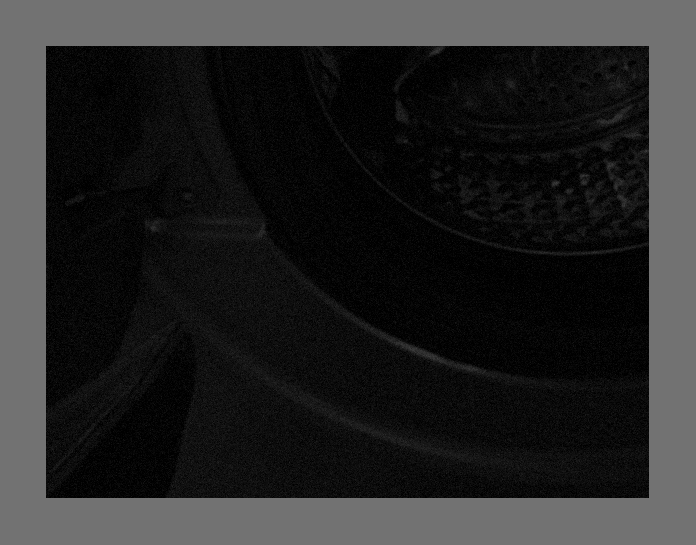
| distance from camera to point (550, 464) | 44.7cm. |
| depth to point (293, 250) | 38.3cm. |
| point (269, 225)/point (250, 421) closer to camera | Point (269, 225). |
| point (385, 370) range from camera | 42.1cm. |
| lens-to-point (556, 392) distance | 41.7cm. |
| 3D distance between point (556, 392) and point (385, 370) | 9.9cm. |
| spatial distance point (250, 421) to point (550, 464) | 18.2cm. |
